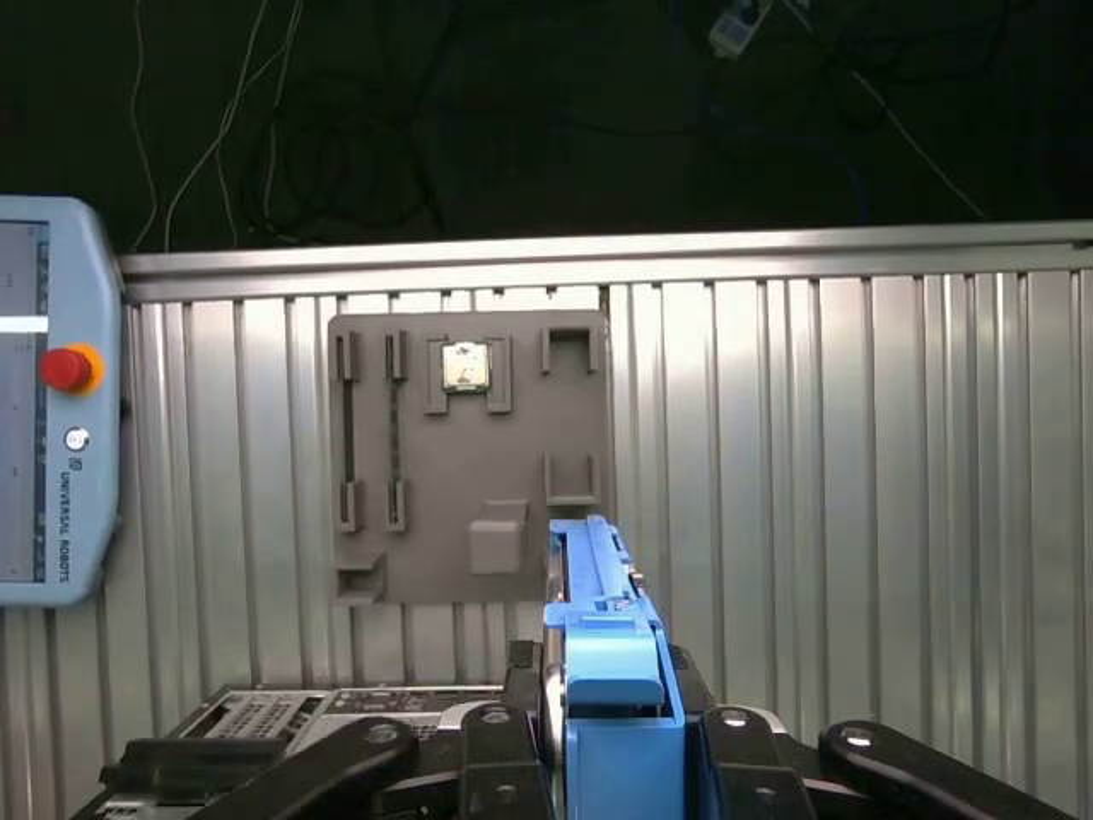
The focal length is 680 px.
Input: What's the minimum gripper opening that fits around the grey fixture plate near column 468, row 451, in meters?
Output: 0.206 meters
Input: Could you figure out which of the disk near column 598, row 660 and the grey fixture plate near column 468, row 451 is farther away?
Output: the grey fixture plate
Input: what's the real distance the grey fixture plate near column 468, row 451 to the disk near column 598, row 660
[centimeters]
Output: 39.5 centimeters
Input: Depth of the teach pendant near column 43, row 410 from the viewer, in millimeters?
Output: 481 millimeters
